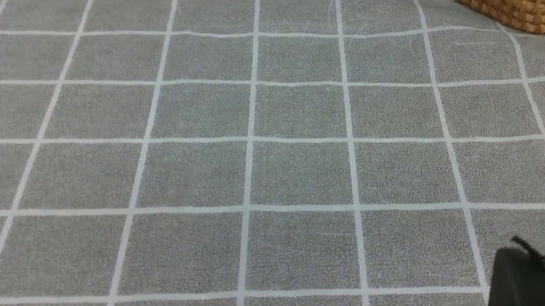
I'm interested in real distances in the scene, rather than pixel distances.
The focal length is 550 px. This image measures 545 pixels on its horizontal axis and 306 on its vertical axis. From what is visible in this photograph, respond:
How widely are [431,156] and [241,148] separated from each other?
0.089 metres

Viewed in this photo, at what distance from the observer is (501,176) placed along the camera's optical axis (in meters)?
0.246

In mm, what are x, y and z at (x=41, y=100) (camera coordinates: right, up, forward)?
(-110, 26, 280)

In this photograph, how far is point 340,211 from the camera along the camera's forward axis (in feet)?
0.768

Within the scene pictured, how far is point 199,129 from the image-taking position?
0.873 feet

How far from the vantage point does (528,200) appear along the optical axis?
237mm

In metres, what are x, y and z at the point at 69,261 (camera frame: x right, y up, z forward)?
(-0.077, -0.042, 0.222)

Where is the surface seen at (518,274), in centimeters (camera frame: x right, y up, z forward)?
(4.4, -2.2, 9.6)

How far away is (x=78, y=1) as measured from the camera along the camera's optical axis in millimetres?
332

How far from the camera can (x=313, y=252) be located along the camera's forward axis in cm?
22.1

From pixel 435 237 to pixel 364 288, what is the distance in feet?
0.130

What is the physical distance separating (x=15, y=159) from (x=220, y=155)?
8.8 cm

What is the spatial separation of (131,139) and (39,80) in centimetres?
6.5

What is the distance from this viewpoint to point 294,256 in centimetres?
22.1

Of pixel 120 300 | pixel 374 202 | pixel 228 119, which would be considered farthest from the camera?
pixel 228 119

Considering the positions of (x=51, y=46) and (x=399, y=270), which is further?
(x=51, y=46)

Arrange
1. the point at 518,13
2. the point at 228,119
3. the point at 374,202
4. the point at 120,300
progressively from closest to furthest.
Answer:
the point at 120,300 < the point at 374,202 < the point at 228,119 < the point at 518,13

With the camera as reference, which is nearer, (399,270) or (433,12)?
(399,270)

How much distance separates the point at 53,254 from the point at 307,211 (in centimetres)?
10.0

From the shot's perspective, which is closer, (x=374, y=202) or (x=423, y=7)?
(x=374, y=202)

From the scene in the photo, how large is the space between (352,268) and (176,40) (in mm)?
165

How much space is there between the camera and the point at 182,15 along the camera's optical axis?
32.4cm

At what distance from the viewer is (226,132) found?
0.868ft
